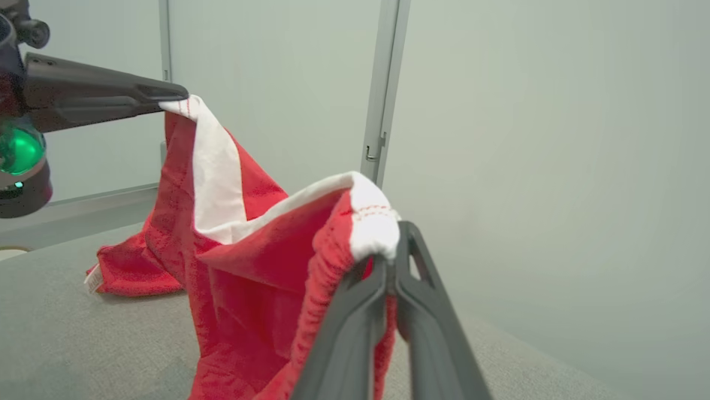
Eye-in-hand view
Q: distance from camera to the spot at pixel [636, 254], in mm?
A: About 530 millimetres.
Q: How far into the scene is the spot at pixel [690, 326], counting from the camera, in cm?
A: About 49.7 centimetres.
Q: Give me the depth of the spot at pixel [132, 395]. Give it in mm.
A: About 307 millimetres.
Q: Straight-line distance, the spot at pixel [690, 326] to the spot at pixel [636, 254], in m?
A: About 0.125 metres.
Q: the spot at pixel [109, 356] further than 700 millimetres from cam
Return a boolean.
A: False
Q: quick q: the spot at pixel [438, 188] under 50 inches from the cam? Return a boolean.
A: True
